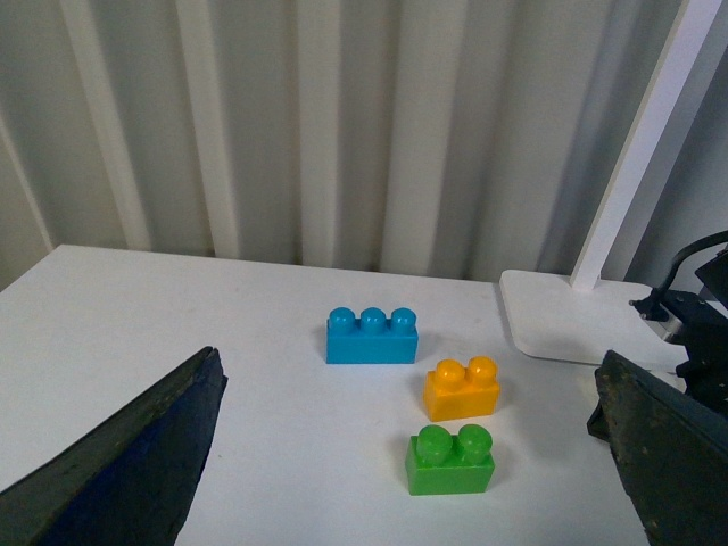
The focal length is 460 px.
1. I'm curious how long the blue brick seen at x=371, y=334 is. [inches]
3.8 in
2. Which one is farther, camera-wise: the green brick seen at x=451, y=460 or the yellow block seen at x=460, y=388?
the yellow block
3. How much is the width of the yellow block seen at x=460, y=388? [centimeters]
7.2 cm
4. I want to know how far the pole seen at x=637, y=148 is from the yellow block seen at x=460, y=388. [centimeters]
33.3 cm
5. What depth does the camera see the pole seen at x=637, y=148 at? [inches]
19.5 in
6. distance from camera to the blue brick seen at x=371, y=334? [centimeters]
47.8 cm
